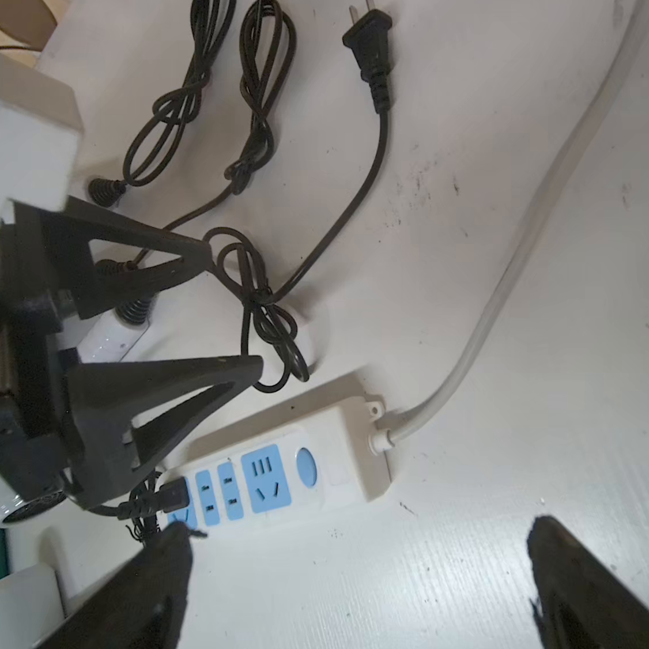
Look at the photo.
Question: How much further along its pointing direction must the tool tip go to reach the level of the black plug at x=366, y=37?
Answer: 20.6 cm

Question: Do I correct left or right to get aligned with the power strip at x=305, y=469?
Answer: left

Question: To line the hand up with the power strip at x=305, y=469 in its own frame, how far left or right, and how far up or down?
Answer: left: 2.7 cm; down: 7.8 cm

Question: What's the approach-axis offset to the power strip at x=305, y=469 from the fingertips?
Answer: 10.0 cm

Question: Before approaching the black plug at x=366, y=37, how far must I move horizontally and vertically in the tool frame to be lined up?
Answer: right: 0.7 cm; up: 12.8 cm

